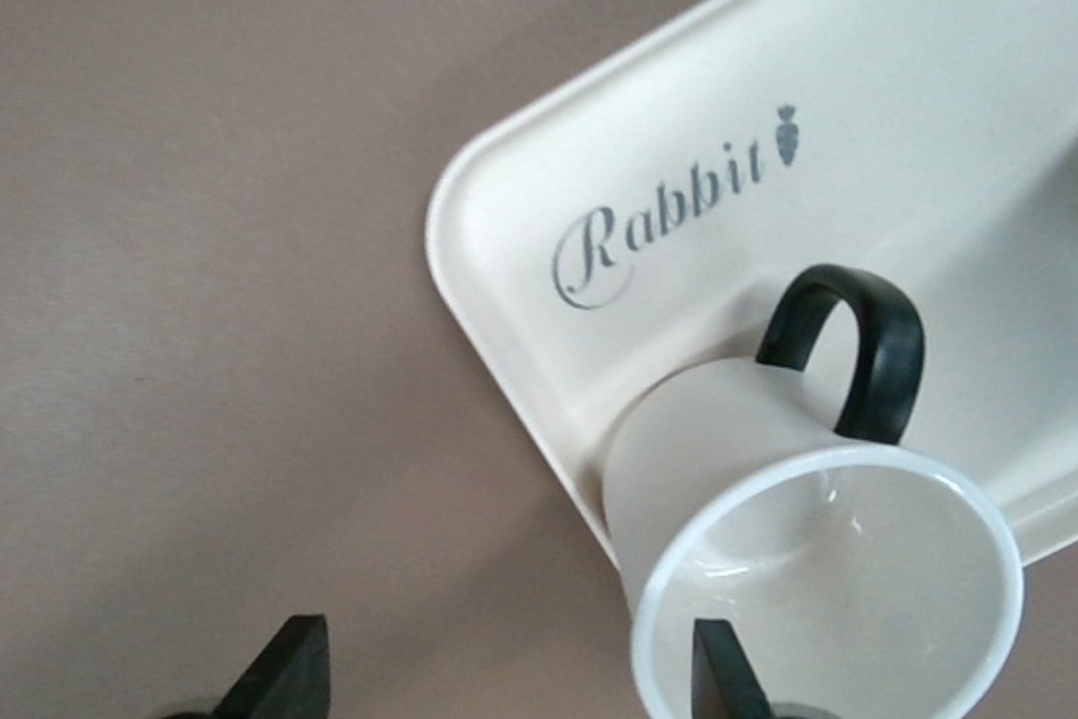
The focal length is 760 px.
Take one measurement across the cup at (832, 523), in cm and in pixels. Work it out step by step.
Actual size ≈ 7.9 cm
Edges: (633, 610), (955, 471)
Apparent size = sqrt((955 - 633)^2 + (610 - 471)^2) = 351 px
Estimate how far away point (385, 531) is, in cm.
26.3
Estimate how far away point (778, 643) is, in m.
0.249
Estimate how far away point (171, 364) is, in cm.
23.8
